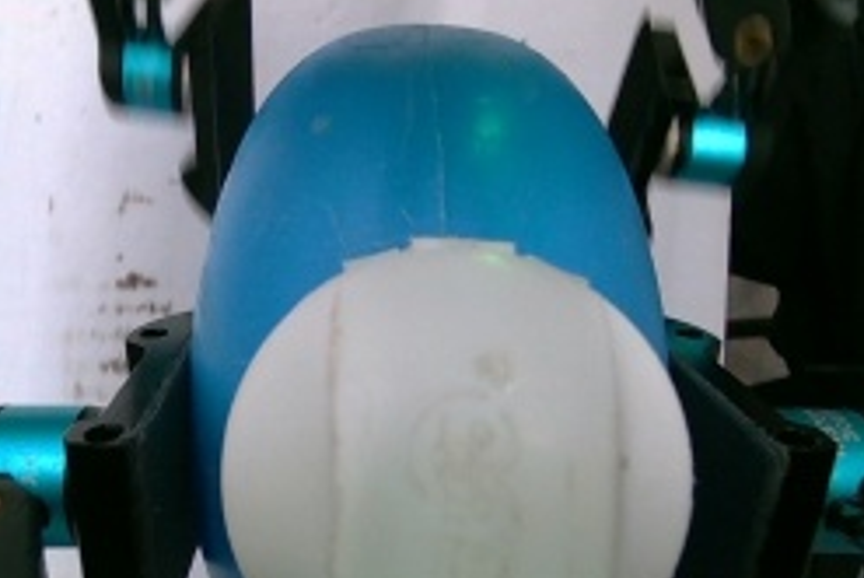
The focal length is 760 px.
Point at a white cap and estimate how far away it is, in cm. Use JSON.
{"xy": [456, 450], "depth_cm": 5.4}
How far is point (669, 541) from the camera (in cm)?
6.8
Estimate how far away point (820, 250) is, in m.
0.439
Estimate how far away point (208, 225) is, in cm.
30.9
